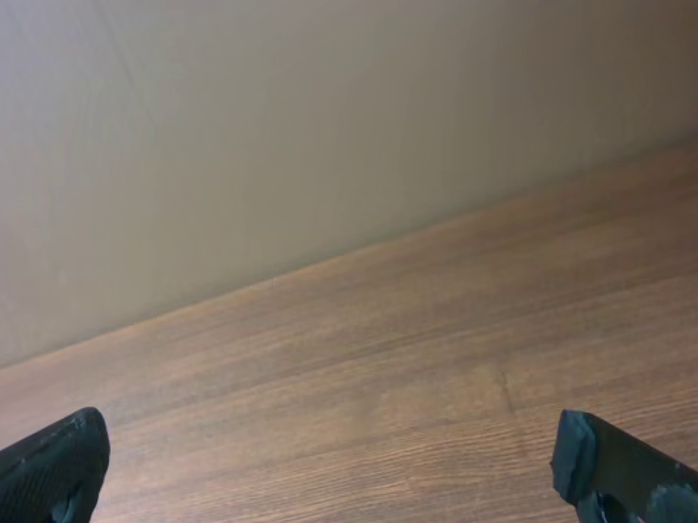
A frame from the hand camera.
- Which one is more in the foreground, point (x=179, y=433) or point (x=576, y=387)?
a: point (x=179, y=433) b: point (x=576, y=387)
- b
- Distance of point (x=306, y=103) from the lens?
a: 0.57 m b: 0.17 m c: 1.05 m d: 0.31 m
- a
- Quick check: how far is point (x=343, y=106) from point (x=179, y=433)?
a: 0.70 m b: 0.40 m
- b
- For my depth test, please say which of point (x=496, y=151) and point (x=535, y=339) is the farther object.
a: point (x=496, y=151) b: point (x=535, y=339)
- a
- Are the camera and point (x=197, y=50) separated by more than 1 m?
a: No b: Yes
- a
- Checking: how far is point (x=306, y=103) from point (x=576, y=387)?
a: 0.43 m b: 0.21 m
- a
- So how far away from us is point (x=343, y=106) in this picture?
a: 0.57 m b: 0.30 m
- a
